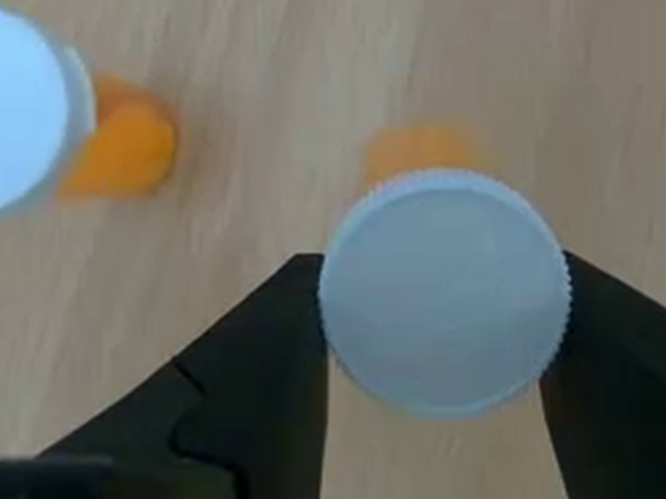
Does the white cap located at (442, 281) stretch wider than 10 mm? yes
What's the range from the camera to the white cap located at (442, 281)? I'd estimate 97 mm.
